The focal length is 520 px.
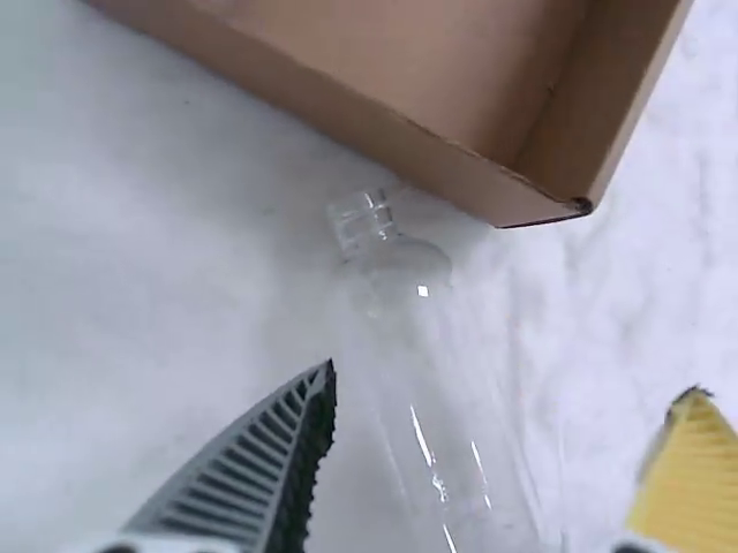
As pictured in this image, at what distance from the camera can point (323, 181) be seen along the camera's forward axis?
0.544ft

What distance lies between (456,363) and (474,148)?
0.07m

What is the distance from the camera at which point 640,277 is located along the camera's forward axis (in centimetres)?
18.8

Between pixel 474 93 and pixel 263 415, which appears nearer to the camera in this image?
pixel 263 415

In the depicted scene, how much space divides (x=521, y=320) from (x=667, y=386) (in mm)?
63

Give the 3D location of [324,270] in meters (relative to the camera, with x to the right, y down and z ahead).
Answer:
(-0.014, -0.003, 0.167)

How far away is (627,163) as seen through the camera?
0.19m

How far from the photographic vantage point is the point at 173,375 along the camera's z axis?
0.525 ft

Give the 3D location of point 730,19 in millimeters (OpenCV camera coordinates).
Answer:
(135, -97, 192)

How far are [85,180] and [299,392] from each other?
0.10 meters

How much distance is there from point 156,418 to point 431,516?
9.4cm

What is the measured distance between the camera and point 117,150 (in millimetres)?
155

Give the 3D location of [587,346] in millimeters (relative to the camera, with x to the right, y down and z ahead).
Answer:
(77, 24, 184)

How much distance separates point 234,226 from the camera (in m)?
0.16

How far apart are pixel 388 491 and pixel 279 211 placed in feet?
0.32

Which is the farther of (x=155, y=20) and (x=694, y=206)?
(x=694, y=206)

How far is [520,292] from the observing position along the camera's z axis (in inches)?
7.03

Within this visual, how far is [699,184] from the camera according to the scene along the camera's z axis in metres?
0.19

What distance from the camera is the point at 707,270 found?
0.19m
